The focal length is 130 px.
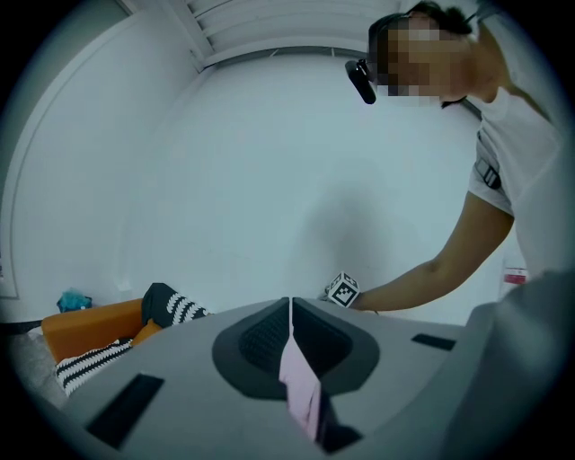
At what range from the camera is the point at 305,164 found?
1.839 ft

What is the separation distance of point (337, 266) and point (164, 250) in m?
0.926

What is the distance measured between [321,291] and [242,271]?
337mm

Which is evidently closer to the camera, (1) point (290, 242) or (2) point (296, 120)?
(1) point (290, 242)

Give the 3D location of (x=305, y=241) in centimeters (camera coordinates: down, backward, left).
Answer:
(4.5, -52.4, -7.0)

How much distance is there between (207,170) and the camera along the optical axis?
64.6cm

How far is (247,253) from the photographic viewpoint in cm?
55.8

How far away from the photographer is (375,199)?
0.494 m

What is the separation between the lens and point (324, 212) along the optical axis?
52.4 cm

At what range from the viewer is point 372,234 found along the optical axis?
19.05 inches

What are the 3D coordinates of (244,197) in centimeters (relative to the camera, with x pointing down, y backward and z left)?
(-14.8, -59.0, 19.6)

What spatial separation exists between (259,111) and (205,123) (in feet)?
1.331

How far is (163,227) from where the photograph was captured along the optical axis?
0.652 meters

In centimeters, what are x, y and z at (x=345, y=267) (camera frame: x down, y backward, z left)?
(14.5, -49.0, -22.1)

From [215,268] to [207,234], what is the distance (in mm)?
165

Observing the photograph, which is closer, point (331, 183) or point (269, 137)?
point (331, 183)

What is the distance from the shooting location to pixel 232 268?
56.2 centimetres

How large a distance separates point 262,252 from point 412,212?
0.666 meters

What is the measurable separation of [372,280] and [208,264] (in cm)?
71.9

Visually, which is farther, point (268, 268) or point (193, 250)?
point (193, 250)

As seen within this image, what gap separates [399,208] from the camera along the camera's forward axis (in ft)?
1.548
